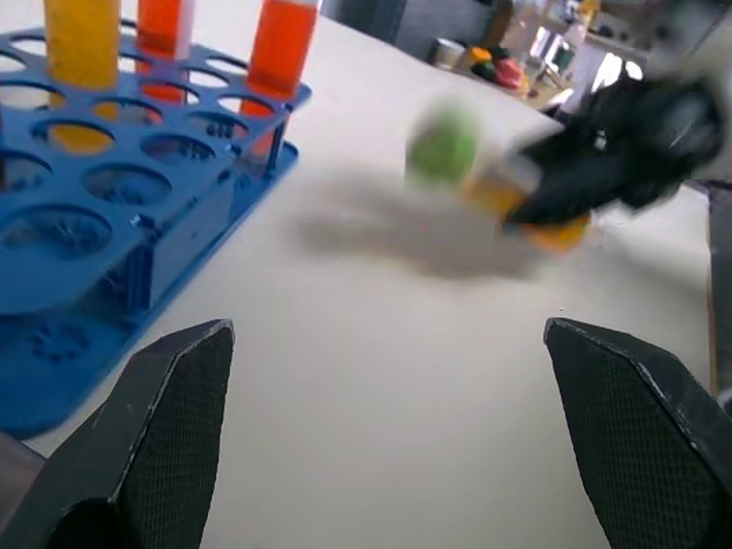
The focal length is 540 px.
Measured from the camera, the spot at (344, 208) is 32.2 cm away.
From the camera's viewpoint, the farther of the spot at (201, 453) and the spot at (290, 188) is the spot at (290, 188).
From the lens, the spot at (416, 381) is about 21.9 cm away.
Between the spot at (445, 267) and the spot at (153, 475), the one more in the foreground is the spot at (153, 475).
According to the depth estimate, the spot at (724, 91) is 25.2 cm from the camera.
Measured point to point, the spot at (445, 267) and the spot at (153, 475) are 25.1 cm apart.
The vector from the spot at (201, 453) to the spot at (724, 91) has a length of 27.6 cm.
